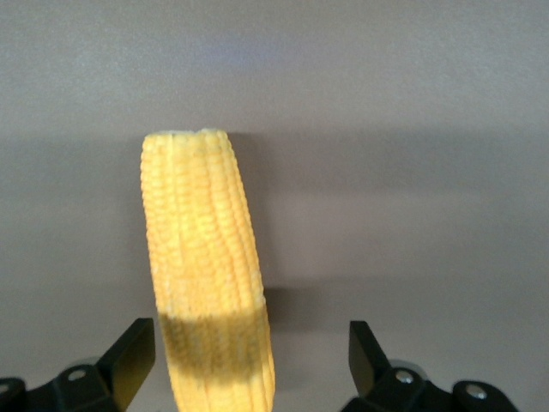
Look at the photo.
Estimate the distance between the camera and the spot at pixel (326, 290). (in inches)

7.2

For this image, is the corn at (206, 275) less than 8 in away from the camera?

Yes

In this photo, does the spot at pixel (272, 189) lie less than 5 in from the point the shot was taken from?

No

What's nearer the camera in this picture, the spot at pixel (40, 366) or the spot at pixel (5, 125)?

spot at pixel (5, 125)

